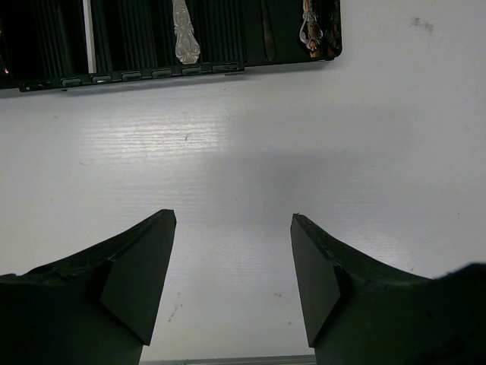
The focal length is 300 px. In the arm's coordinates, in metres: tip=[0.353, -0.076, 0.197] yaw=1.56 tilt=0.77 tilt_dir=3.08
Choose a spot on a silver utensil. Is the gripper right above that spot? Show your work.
Silver utensil: at (187, 49)
Going straight down, the gripper lands at: (230, 181)
Error right in the picture: about -0.043 m
Error up in the picture: about 0.135 m
Picture right, in the arm's axes = (cos(yaw), sin(yaw)) = (cos(1.56), sin(1.56)) = (0.011, 1.000)
Picture up, in the arm's axes = (-sin(yaw), cos(yaw)) = (-1.000, 0.011)
Move = error right * picture right + error up * picture up = -0.043 * (0.011, 1.000) + 0.135 * (-1.000, 0.011) = (-0.135, -0.042) m
Goal = tip + move = (0.353, -0.076) + (-0.135, -0.042) = (0.218, -0.118) m
Length of the move = sqrt((-0.135)^2 + (-0.042)^2) = 0.141 m
Lined up (within 0.02 m)? 0.141 >= 0.02, so no
